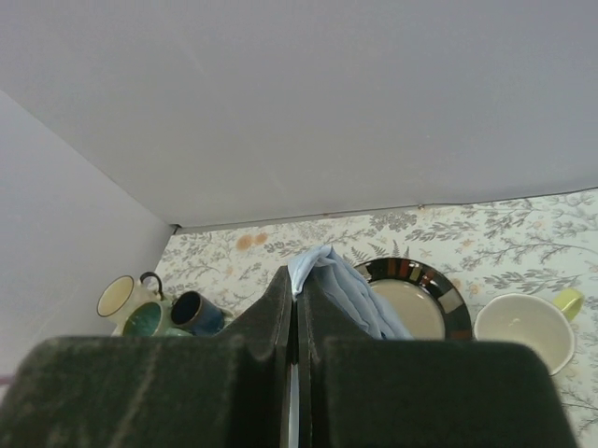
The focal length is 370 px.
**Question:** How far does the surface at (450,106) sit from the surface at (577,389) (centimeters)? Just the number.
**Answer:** 35.7

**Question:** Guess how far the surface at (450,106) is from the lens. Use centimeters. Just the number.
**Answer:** 47.2

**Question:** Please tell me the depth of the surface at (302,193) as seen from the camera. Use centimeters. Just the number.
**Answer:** 69.7

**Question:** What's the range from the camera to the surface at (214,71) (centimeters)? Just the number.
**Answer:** 51.6

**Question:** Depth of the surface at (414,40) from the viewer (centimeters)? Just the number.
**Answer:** 41.5

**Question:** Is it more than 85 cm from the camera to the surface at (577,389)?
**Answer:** No

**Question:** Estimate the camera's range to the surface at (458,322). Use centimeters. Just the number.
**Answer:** 46.5

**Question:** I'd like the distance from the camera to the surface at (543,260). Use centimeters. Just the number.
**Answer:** 48.2

